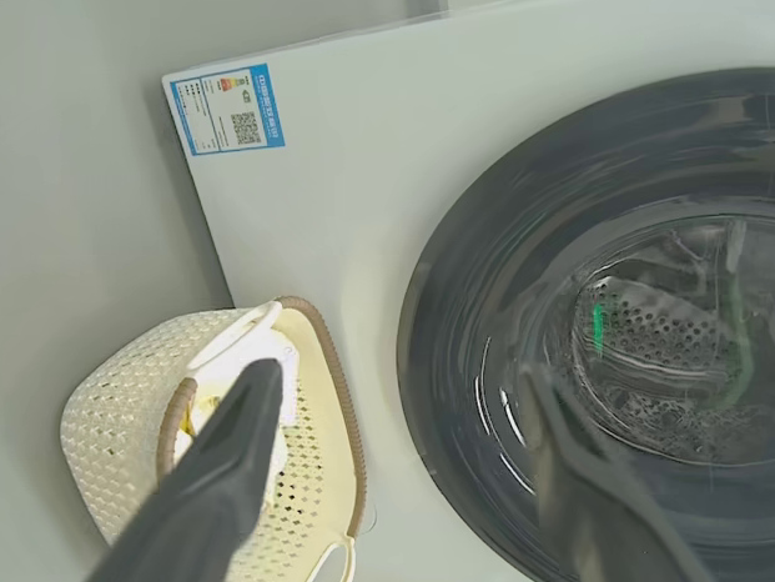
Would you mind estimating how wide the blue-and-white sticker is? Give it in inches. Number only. 2.5
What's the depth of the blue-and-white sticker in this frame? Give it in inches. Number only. 20.3
